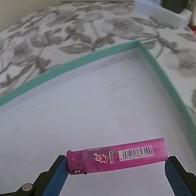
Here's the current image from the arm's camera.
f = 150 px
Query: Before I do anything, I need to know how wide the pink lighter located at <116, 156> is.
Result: about 2 centimeters
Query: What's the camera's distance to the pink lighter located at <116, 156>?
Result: about 11 centimeters
